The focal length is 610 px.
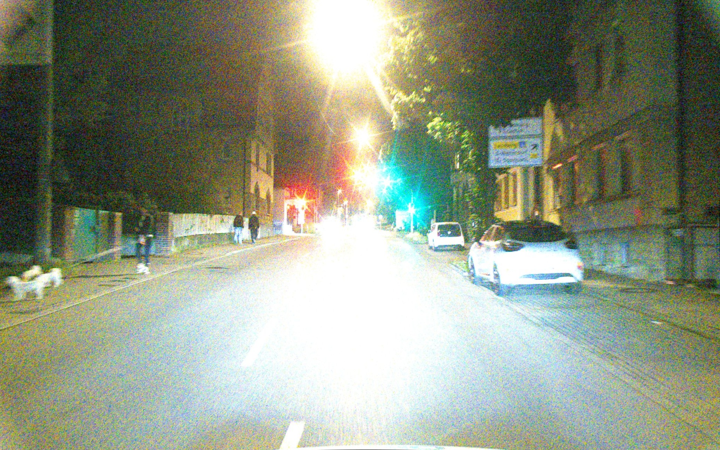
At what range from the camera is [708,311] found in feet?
32.1

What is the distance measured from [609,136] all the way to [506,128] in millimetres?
2897

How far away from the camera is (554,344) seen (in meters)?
7.75

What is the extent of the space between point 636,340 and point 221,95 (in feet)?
123

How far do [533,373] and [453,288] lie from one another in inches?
315

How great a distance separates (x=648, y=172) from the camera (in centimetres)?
1470

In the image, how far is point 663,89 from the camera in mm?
14473

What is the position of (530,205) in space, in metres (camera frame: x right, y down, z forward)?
(7.46, -0.69, 27.36)

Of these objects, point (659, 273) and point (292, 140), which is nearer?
point (659, 273)

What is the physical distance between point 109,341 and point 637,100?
13.5 m

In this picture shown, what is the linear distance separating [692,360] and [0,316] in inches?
378

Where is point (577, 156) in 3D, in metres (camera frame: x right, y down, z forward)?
(6.96, -2.02, 19.90)

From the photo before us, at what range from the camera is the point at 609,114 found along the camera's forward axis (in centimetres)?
1715

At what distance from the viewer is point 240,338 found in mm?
8008

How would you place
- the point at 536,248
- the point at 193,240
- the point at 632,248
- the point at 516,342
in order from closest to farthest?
the point at 516,342, the point at 536,248, the point at 632,248, the point at 193,240

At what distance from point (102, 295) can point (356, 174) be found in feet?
158

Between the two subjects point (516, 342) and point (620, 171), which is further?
point (620, 171)

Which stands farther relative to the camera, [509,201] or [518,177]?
[509,201]

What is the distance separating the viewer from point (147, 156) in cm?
4112

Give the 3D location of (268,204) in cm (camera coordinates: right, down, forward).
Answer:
(-781, -127, 4848)

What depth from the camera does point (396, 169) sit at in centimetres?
4811

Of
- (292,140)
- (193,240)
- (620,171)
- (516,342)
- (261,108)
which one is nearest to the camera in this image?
(516,342)

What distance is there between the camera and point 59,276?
41.7ft
